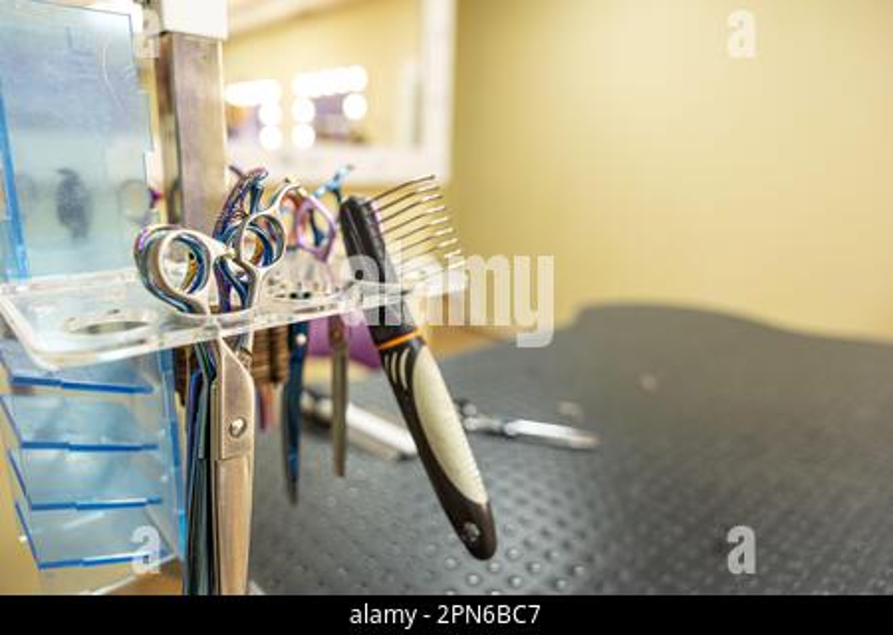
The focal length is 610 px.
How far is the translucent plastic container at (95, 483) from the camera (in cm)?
38.9
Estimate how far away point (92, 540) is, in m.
0.401
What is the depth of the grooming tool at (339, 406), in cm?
51.4
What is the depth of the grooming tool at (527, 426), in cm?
84.6
